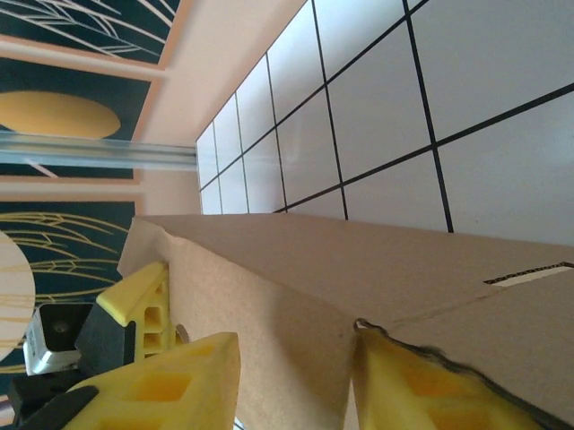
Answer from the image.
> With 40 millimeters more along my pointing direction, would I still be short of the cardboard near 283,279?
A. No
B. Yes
A
